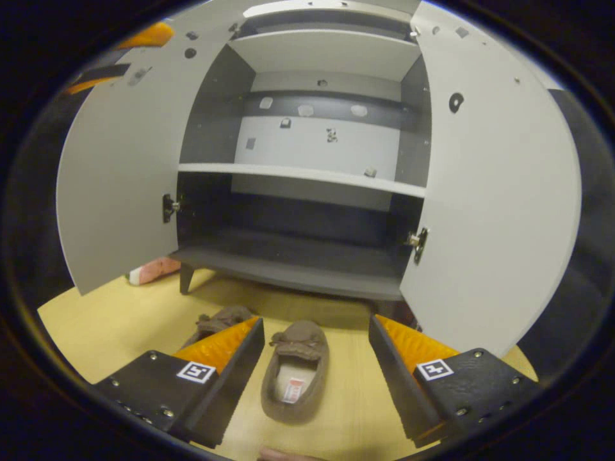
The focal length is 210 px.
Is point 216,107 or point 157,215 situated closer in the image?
point 157,215

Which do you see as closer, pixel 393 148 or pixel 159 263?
pixel 159 263

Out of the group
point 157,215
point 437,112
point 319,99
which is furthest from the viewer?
point 319,99

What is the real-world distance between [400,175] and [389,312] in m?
0.391

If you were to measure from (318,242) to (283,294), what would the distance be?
0.583 ft

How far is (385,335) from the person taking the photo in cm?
10.6

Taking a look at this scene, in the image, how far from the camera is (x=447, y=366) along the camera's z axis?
0.179 feet

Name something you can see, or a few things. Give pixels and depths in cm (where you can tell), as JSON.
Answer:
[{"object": "shoe cabinet", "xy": [295, 262], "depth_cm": 39.8}, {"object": "wooden floor", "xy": [109, 314]}]

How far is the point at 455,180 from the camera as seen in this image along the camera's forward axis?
200mm

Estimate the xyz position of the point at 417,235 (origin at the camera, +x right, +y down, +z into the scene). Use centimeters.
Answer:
(17.2, 0.9, 29.0)

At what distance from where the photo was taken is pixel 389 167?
53.6 centimetres

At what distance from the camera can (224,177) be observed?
54.1 cm

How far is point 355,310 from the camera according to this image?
42.4cm

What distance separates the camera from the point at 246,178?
57.9 centimetres

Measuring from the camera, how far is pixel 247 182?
0.582 m

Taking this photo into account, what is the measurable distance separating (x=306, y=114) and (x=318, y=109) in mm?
41

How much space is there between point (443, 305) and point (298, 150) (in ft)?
1.842

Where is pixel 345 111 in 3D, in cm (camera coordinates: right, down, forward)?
(10.9, -40.4, 51.2)
